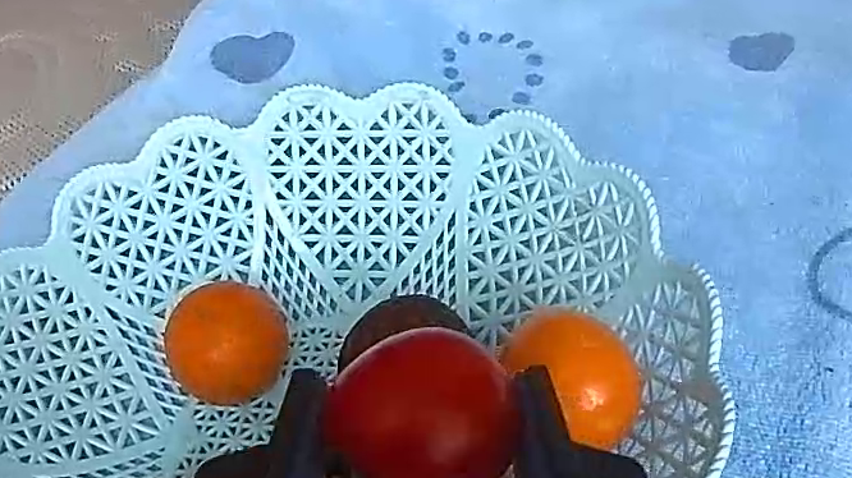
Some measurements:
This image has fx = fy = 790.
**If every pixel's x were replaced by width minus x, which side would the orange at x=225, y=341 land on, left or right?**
Right.

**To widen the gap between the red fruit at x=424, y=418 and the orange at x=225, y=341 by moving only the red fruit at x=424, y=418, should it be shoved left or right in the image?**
Right.

